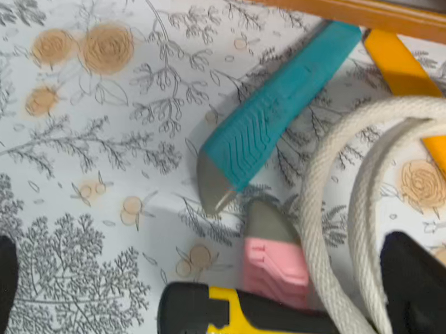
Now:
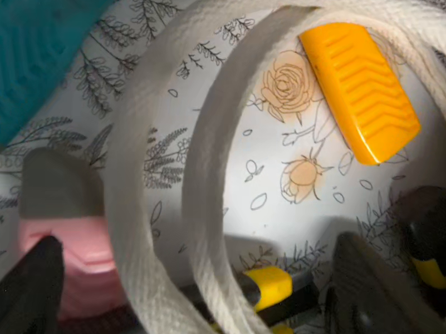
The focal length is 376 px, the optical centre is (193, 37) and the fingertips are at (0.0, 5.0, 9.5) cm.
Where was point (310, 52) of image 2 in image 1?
[437, 160]
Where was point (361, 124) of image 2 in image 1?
out of view
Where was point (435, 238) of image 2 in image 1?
out of view
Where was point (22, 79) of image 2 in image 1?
[250, 154]
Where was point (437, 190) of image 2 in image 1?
out of view
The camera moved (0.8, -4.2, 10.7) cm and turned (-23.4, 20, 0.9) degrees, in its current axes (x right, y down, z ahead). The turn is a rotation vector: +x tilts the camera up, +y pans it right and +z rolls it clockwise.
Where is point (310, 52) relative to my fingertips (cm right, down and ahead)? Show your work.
Match in image 1: (437, 160)
Lens distortion: small, but non-square pixels can throw off triangulation
Depth ≈ 16.0 cm
Right of the camera = (x − centre x) × depth ÷ focal length = (310 − 193) × 16.0 ÷ 376 = 5.0 cm
Down from the camera = (y − centre y) × depth ÷ focal length = (52 − 37) × 16.0 ÷ 376 = 0.6 cm
From the fingertips = (right, down, depth) − fingertips = (5.0, 0.6, 16.0) − (0.0, 5.0, 9.5) = (5.0, -4.4, 6.5) cm
If I closed now, would that point be between the fingertips? no
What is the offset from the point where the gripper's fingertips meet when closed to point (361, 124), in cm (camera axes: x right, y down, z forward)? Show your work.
Match in image 1: out of view, so can't triangulate
Depth ≈ 15.7 cm
Right of the camera ≈ 7.0 cm
Down from the camera ≈ 3.4 cm
From the fingertips = (right, down, depth) − fingertips = (7.0, 3.4, 15.7) − (0.0, 5.0, 9.5) = (7.0, -1.6, 6.2) cm
If I closed now, would that point be between the fingertips? no
